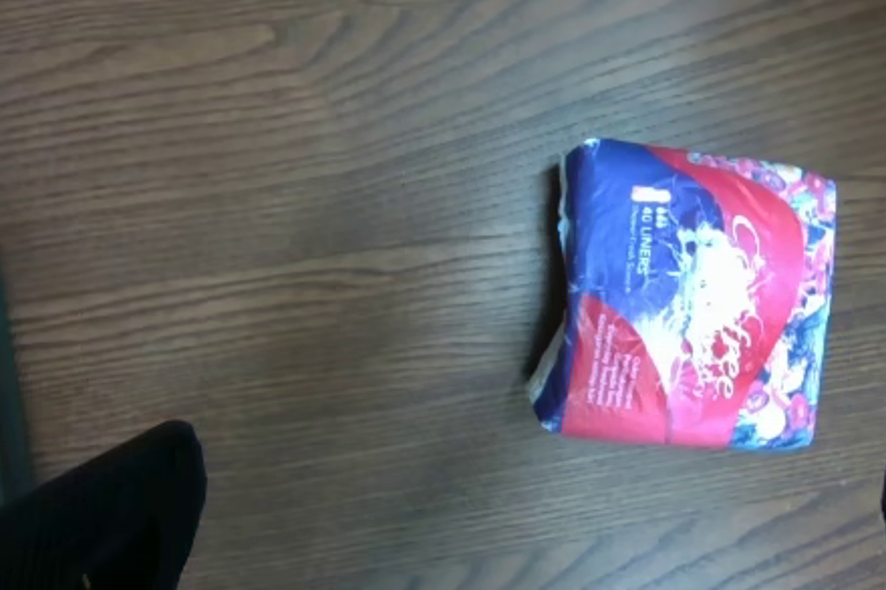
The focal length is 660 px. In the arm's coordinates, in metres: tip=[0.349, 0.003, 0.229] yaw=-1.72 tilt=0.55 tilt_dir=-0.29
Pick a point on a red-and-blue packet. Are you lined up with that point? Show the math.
Red-and-blue packet: at (683, 357)
Where the gripper would land: (492, 336)
Offset right in the image ≈ 0.081 m
Offset up in the image ≈ -0.004 m
Image right, in the arm's axes = (cos(yaw), sin(yaw)) = (cos(-1.72), sin(-1.72)) = (-0.149, -0.989)
Image up, in the arm's axes = (-sin(yaw), cos(yaw)) = (0.989, -0.149)
Move = offset right * image right + offset up * image up = 0.081 * (-0.149, -0.989) + (-0.004) * (0.989, -0.149) = (-0.016, -0.080) m
Target = tip + move = (0.349, 0.003) + (-0.016, -0.080) = (0.333, -0.077) m
Distance to move = sqrt((-0.016)^2 + (-0.080)^2) = 0.082 m
Lined up (within 0.02 m)? 0.082 >= 0.02, so no
